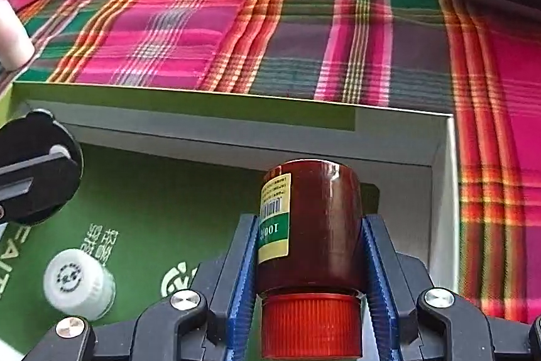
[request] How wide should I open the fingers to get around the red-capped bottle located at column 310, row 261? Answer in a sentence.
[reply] To fit around the red-capped bottle located at column 310, row 261, the fingers should spread 2.8 centimeters.
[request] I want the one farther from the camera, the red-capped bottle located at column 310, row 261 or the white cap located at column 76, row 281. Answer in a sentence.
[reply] Of the red-capped bottle located at column 310, row 261 and the white cap located at column 76, row 281, the more distant from the viewpoint is the white cap.
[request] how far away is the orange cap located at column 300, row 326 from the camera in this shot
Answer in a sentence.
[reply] In camera coordinates, the orange cap located at column 300, row 326 has a depth of 8.8 centimeters.
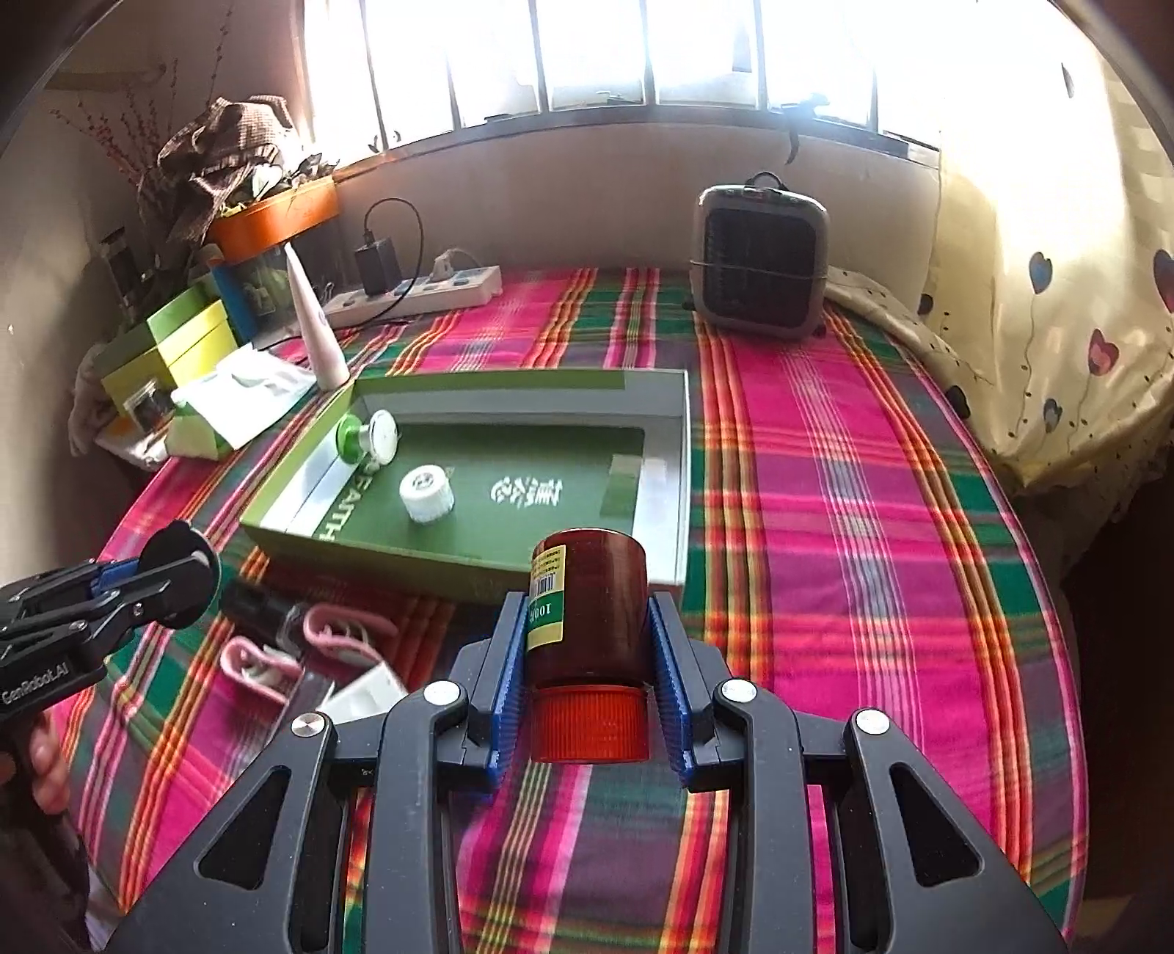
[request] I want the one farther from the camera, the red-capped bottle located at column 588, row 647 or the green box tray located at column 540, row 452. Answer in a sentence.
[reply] Of the red-capped bottle located at column 588, row 647 and the green box tray located at column 540, row 452, the more distant from the viewpoint is the green box tray.
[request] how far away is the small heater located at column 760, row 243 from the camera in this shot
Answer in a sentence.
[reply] In camera coordinates, the small heater located at column 760, row 243 has a depth of 30.7 centimeters.
